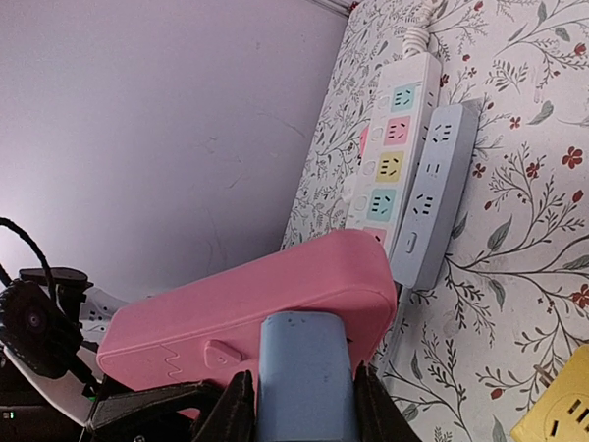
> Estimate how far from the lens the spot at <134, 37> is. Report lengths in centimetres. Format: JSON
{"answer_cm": 61.1}
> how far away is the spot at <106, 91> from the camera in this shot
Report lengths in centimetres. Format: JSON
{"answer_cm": 60.8}
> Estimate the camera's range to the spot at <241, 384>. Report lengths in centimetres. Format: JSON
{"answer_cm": 8.4}
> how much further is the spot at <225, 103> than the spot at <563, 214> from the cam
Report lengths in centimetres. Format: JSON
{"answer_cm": 52.2}
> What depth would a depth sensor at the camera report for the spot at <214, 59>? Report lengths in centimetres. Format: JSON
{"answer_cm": 67.8}
